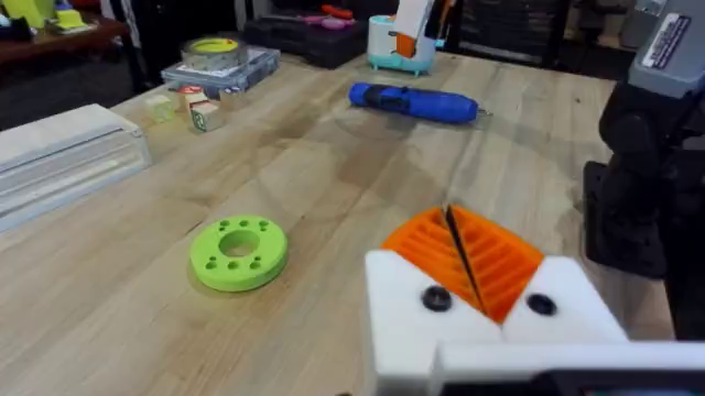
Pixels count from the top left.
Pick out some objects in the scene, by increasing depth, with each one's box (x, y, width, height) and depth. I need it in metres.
green round disc: [189, 216, 99, 76], 0.387 m
white rectangular box: [0, 105, 151, 126], 0.442 m
wooden toy block: [191, 102, 35, 30], 0.575 m
wooden toy block: [145, 95, 30, 28], 0.595 m
blue electric screwdriver: [349, 82, 136, 41], 0.616 m
wooden toy block: [175, 85, 28, 27], 0.622 m
wooden toy block: [219, 88, 26, 23], 0.633 m
tape roll: [182, 37, 65, 35], 0.672 m
clear plastic case: [162, 46, 119, 53], 0.734 m
black tool case: [243, 19, 125, 50], 0.782 m

